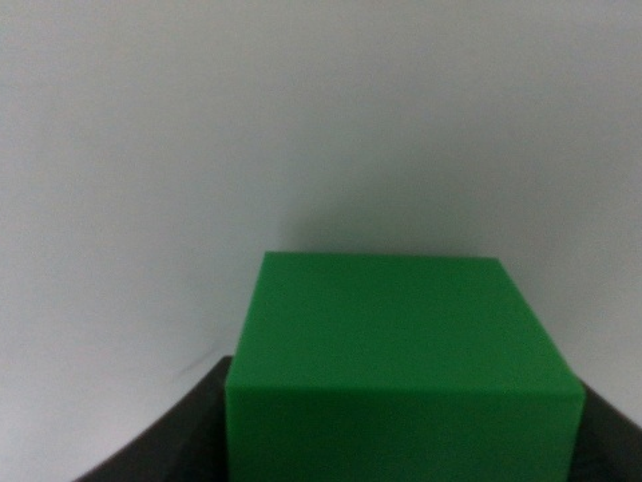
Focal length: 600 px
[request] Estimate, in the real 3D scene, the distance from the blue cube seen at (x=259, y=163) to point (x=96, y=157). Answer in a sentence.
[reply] I can't see the blue cube here.
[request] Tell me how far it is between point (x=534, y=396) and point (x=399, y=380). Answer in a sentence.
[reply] My estimate is 0.019m.
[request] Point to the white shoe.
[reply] I can't spot any white shoe.
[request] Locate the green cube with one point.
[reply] (x=403, y=352)
